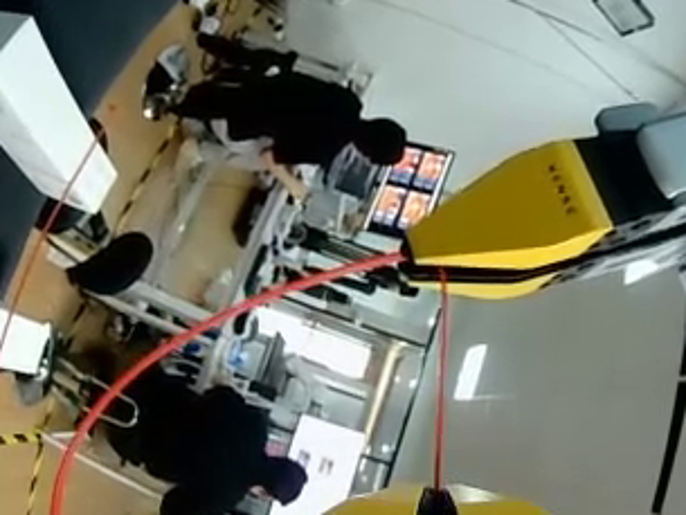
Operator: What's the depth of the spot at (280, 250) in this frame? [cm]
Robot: Approximately 220.4 cm.
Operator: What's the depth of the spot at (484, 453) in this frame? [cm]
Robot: Approximately 355.9 cm.
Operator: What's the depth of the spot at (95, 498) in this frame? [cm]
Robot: Approximately 247.2 cm.
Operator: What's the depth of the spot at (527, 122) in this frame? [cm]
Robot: Approximately 317.6 cm.
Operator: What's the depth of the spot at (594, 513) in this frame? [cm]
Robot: Approximately 181.8 cm.
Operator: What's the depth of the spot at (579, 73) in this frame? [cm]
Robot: Approximately 251.9 cm.
